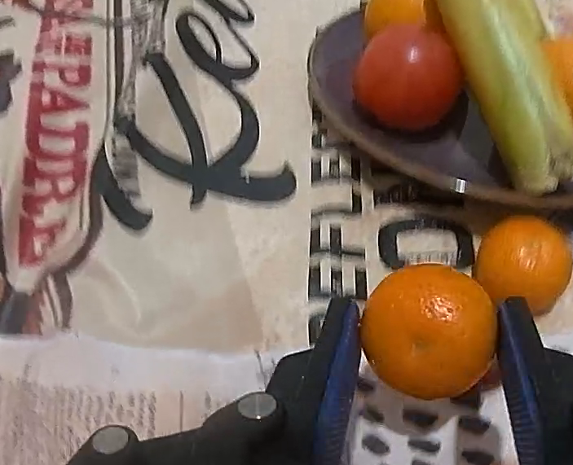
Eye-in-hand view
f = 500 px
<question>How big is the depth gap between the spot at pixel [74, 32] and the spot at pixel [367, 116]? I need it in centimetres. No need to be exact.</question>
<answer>Something like 7 centimeters.</answer>
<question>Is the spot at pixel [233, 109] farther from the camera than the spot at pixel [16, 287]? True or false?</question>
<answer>True.</answer>
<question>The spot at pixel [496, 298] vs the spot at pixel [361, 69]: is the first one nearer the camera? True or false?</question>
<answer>True.</answer>
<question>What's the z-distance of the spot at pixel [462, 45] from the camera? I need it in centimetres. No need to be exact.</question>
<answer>Roughly 19 centimeters from the viewpoint.</answer>
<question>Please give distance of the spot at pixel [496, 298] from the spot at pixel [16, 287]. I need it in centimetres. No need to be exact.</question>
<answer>Just about 20 centimeters.</answer>
